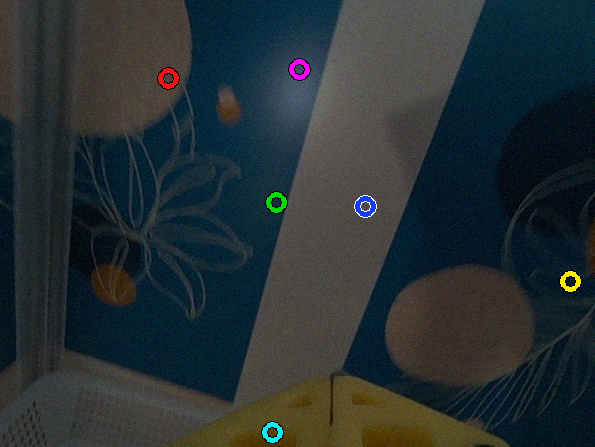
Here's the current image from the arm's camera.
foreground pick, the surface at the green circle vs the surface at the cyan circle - The surface at the cyan circle.
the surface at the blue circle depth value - 48.5 cm.
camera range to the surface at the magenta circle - 44.5 cm.
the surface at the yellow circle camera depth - 47.2 cm.
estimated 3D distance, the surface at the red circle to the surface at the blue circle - 24.3 cm.
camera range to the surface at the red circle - 47.4 cm.
